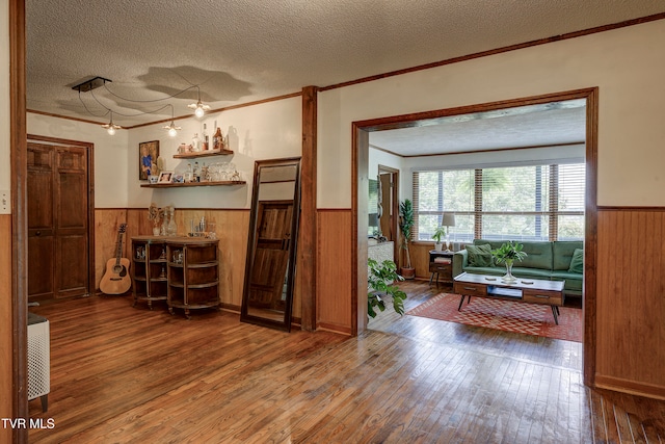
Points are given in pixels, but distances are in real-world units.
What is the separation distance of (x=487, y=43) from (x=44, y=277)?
609cm

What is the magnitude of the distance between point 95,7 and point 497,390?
3866mm

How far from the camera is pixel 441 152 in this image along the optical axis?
24.5 ft

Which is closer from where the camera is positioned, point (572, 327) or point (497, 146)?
point (572, 327)

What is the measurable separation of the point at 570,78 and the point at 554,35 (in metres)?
0.36

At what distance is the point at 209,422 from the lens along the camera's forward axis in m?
2.33

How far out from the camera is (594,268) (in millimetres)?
2814

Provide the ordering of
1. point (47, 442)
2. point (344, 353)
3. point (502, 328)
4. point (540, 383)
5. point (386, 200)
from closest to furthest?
1. point (47, 442)
2. point (540, 383)
3. point (344, 353)
4. point (502, 328)
5. point (386, 200)

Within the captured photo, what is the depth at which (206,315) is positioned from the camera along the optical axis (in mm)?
4680

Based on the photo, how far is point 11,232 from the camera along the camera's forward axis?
6.15ft

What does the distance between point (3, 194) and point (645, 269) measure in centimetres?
394

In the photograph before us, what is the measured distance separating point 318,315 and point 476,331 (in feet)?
5.87

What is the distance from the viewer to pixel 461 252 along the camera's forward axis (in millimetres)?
6535

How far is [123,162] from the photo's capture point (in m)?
6.07

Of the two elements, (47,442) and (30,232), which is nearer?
(47,442)

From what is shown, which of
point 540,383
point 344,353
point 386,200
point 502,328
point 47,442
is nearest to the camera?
point 47,442

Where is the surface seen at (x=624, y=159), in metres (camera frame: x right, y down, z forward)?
(2.10, -0.45, 2.69)

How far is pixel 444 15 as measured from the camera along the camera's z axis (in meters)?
2.57

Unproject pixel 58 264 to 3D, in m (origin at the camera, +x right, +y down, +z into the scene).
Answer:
(-3.91, 0.61, 5.36)

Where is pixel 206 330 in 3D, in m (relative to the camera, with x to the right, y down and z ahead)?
(-1.39, 1.19, 4.12)

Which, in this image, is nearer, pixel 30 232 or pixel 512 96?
pixel 512 96

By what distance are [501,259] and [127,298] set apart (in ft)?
17.7

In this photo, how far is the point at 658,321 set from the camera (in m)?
2.62
